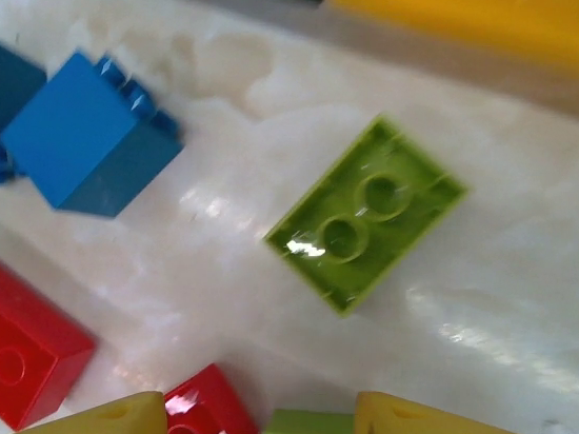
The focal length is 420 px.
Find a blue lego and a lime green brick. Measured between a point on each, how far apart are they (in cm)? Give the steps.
Blue lego: pixel (93, 138), depth ~ 12.1 cm
Lime green brick: pixel (385, 193), depth ~ 11.2 cm
Offset in the image plane ~ 8.5 cm
Depth offset = 12.1 - 11.2 = 0.9 cm
Straight-line distance = sqrt(offset in the image plane**2 + depth offset**2) = sqrt(8.5**2 + 0.9**2) = 8.5 cm
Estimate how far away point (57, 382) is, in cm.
14.1
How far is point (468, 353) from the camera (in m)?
0.127
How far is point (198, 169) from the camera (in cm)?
14.7
